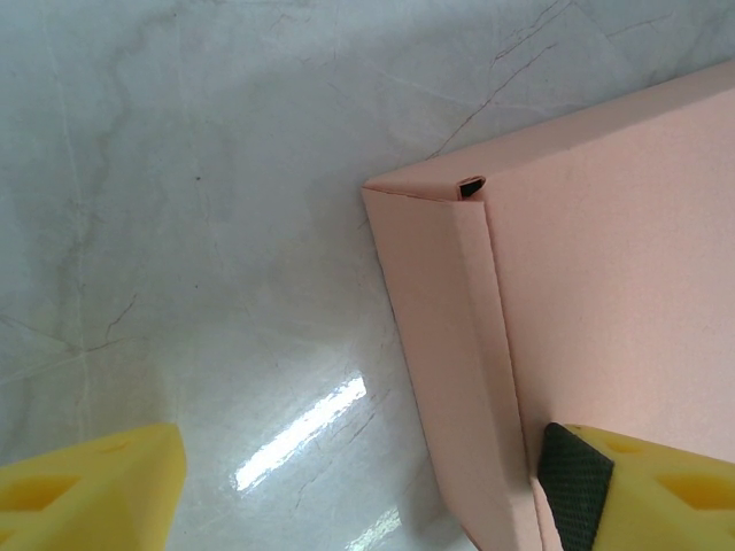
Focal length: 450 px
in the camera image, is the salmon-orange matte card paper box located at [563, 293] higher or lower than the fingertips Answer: The salmon-orange matte card paper box located at [563, 293] is higher in the camera image.
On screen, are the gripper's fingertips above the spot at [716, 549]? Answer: Yes.
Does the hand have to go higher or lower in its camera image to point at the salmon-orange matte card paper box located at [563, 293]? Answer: Aiming the end effector at the salmon-orange matte card paper box located at [563, 293] requires, in the camera image, a move up.
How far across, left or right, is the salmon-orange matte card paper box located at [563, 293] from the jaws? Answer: The left/right gap between the gripper fingers and the salmon-orange matte card paper box located at [563, 293] measures 37 millimeters right.
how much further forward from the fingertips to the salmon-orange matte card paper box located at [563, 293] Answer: Moving straight along its axis, the tool tip reaches the level of the salmon-orange matte card paper box located at [563, 293] after 6 millimeters.
